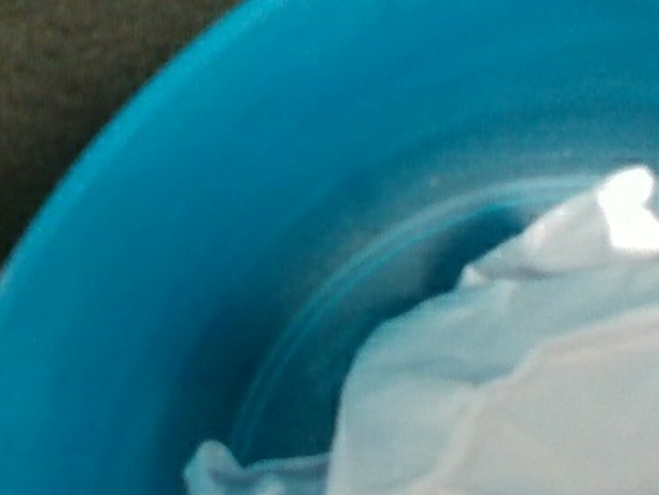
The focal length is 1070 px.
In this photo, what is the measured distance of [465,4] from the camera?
0.087m

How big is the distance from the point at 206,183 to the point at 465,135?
1.31 inches

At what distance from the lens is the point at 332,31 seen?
80 mm

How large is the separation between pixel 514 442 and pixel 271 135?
0.033m

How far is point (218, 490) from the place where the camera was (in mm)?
91

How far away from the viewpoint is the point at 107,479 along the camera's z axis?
0.321 ft

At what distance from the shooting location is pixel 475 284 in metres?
0.105

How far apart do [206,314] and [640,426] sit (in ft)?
0.148

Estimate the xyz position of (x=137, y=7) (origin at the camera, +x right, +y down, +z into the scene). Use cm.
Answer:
(-2.1, -2.6, 12.1)

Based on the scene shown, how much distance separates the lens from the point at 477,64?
0.100 meters

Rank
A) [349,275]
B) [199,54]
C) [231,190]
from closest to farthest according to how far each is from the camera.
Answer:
1. [199,54]
2. [231,190]
3. [349,275]

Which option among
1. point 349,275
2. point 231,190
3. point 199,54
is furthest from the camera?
point 349,275

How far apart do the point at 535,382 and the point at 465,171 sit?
39 millimetres

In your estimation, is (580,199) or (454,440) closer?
(454,440)

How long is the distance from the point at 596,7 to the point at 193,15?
4.6 cm

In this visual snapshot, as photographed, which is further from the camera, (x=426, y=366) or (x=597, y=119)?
(x=597, y=119)

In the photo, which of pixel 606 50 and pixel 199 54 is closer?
pixel 199 54

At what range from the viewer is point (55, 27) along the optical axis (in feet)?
0.395

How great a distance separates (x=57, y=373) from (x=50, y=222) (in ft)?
0.053

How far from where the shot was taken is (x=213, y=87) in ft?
0.252

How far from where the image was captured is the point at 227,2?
121mm

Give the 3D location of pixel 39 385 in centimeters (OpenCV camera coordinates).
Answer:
(-2.2, 1.1, 8.1)

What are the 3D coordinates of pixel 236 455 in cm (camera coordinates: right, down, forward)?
(-1.0, 2.3, 11.6)
